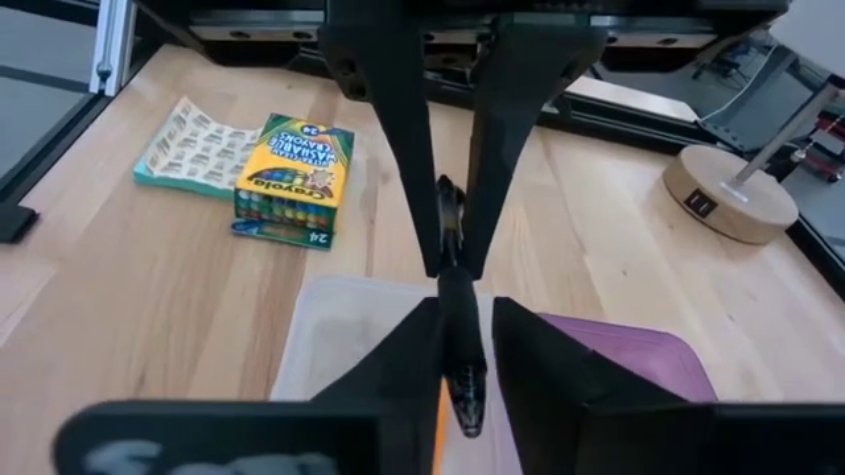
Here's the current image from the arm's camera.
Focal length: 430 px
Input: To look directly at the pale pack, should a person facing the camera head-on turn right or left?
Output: right
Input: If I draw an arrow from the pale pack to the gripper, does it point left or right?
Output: right
